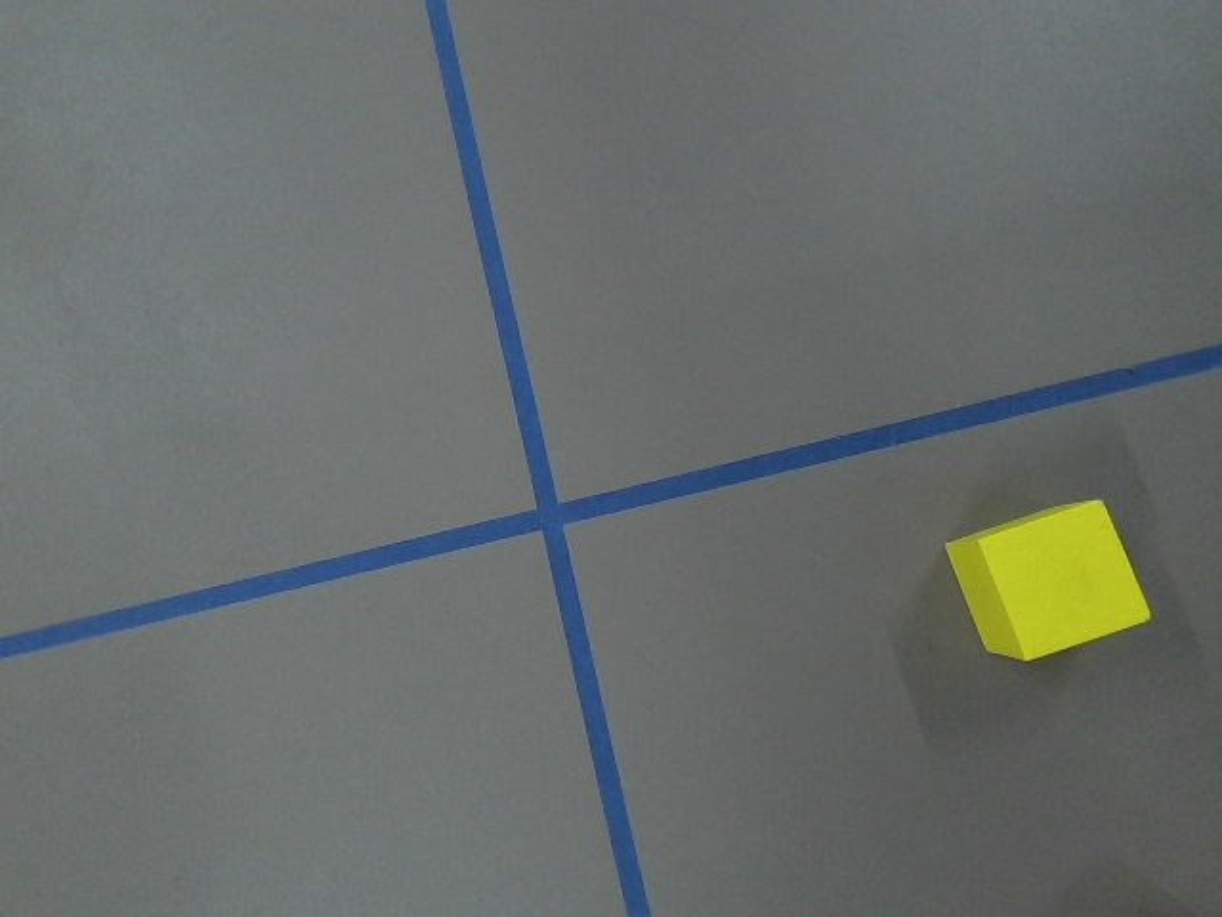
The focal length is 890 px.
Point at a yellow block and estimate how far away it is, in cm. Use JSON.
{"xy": [1049, 577], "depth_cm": 34.3}
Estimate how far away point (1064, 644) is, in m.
0.340
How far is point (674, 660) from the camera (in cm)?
40.0
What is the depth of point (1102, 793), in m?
0.379
